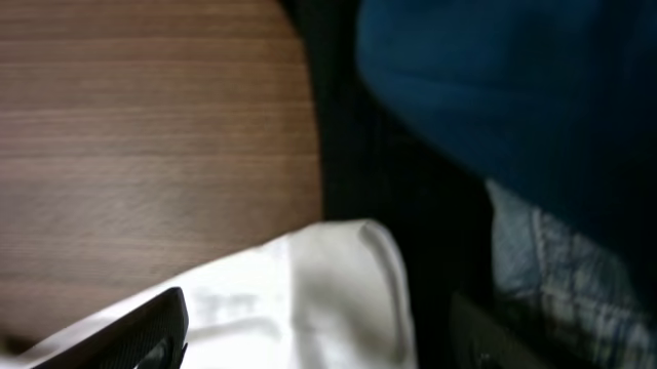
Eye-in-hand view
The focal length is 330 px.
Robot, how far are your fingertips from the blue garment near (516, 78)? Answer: About 75 mm
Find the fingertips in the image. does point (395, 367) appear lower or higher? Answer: Lower
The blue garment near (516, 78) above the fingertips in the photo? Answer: Yes
